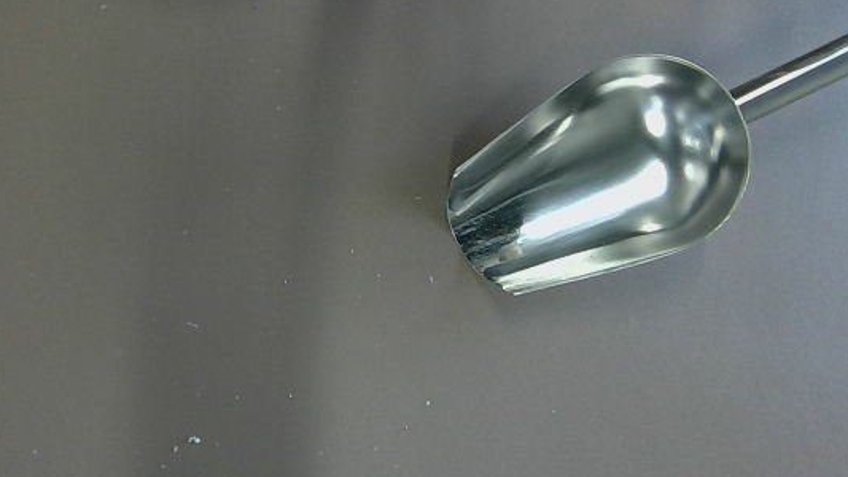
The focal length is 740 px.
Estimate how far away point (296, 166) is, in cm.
38.1
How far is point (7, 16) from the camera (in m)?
0.380
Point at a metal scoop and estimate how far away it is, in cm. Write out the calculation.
Position in the image: (610, 174)
Edge pixels: (650, 55), (729, 213)
Size in the image = sqrt((729 - 650)^2 + (213 - 55)^2) = 177 px
Actual size ≈ 8.6 cm
Distance from the camera = focal length * actual size / size in the image = 740 * 8.6 / 177 = 36.0 cm
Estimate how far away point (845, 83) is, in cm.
39.7
